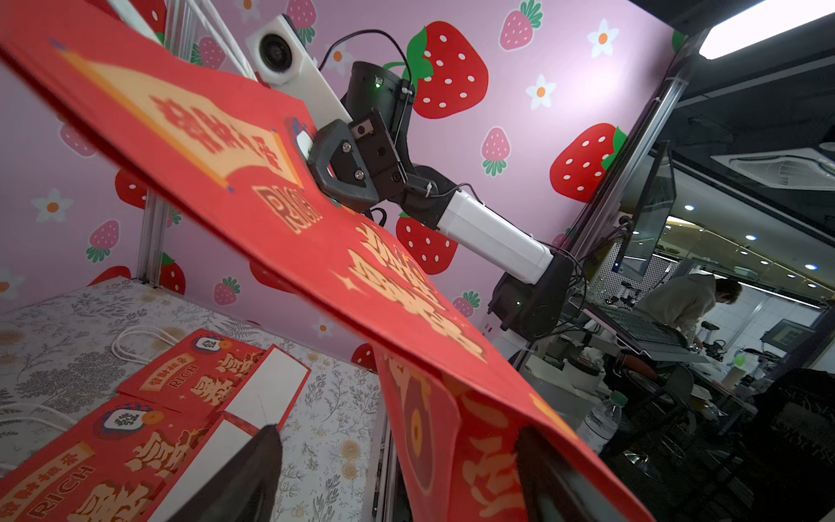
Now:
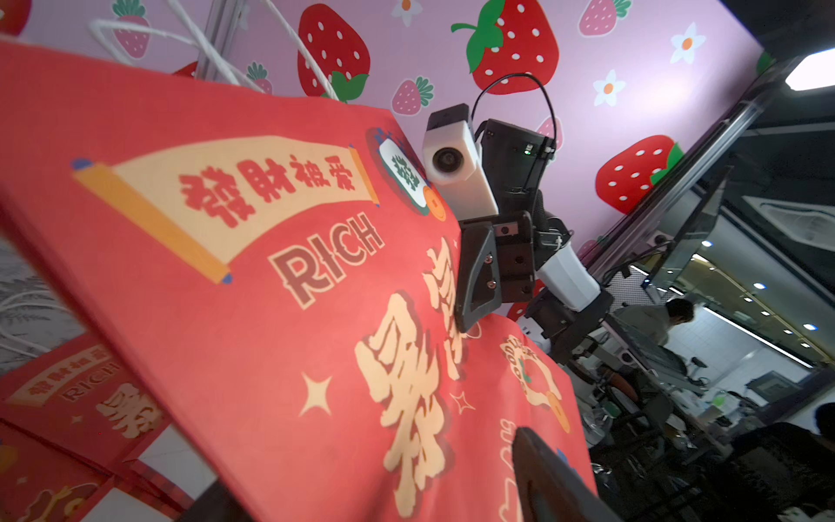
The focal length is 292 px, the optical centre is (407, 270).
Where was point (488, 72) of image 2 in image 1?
[426, 100]
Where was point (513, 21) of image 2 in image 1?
[439, 50]
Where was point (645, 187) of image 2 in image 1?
[598, 173]
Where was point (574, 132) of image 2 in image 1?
[518, 137]
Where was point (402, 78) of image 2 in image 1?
hidden
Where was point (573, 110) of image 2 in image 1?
[514, 118]
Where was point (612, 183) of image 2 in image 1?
[566, 176]
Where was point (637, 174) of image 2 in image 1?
[588, 163]
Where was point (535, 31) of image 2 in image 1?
[461, 56]
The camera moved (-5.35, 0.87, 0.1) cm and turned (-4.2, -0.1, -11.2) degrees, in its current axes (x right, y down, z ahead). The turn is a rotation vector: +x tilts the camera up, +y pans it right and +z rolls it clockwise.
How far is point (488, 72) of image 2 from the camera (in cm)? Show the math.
Same point in image 1: (426, 100)
Lens distortion: small, but non-square pixels can throw off triangulation
Estimated depth ≈ 59.4 cm
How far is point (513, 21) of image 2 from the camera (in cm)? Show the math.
Same point in image 1: (439, 50)
Lens distortion: small, but non-square pixels can throw off triangulation
Estimated depth ≈ 56.1 cm
